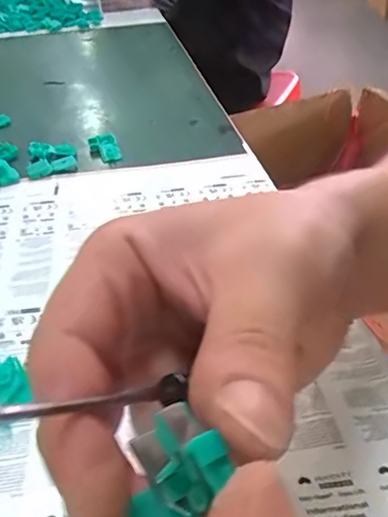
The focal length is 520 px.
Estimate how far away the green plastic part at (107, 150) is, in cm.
48.9
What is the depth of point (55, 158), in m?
0.472
